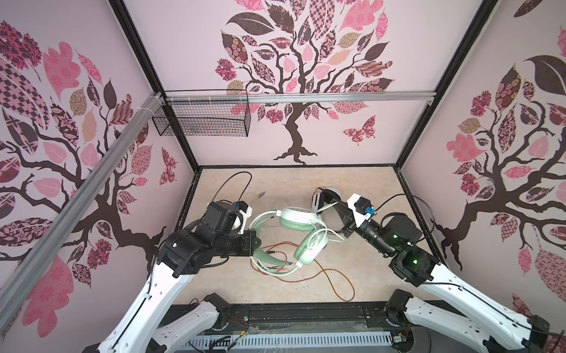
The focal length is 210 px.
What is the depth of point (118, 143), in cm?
68.4
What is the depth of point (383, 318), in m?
0.74
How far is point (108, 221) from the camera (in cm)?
67.0
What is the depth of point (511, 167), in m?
0.65
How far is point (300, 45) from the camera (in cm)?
79.9
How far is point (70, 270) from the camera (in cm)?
55.3
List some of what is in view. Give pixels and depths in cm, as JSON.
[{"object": "white slotted cable duct", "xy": [287, 340], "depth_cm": 71.8}, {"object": "red headphone cable", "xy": [324, 271], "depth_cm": 86.2}, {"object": "black wire basket", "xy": [204, 113], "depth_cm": 96.2}, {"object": "black base rail", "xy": [243, 317], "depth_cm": 75.2}]
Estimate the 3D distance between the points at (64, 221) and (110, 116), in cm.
35.0
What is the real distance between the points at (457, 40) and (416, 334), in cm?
106.6
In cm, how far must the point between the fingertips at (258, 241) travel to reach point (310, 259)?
19.7
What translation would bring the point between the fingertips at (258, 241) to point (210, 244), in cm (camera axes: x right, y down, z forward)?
-7.1, -4.7, -20.3
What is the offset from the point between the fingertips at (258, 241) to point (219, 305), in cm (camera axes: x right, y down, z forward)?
-11.8, 19.4, -0.3
